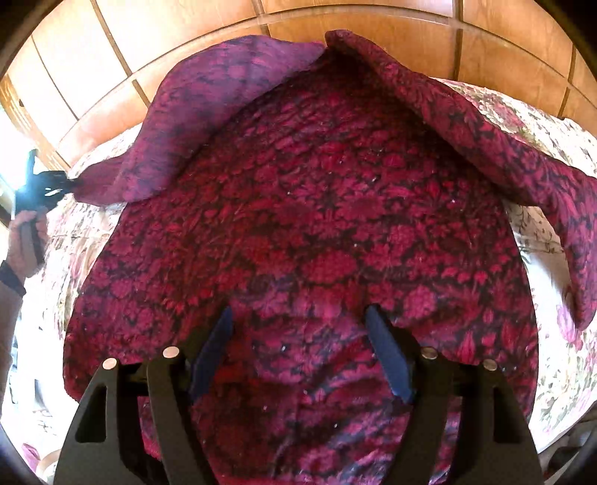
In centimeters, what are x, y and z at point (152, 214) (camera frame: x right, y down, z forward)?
(-15.2, -3.7, 20.3)

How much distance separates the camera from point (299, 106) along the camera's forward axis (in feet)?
0.738

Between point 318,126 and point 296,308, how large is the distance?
0.172 meters

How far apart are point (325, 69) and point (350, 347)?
35.6cm

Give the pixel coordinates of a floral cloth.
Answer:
(552, 373)

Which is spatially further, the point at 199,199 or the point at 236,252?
the point at 199,199

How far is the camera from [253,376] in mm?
115

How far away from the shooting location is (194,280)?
0.153m

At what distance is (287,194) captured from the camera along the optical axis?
0.558 ft

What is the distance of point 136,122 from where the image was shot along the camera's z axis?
1.625 feet

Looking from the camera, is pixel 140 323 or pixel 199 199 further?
pixel 199 199

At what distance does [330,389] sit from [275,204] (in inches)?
5.10

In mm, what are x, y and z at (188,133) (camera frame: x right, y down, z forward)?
(-124, -131, 213)

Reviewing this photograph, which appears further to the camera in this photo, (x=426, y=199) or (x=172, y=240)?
(x=172, y=240)

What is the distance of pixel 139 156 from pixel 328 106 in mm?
219

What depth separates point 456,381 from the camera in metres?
0.059

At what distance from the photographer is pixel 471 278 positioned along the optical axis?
0.110m

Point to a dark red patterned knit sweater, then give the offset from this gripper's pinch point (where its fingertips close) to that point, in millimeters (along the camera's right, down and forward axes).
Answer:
(317, 223), offset (12, -54, 23)

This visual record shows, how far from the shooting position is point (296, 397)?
105mm
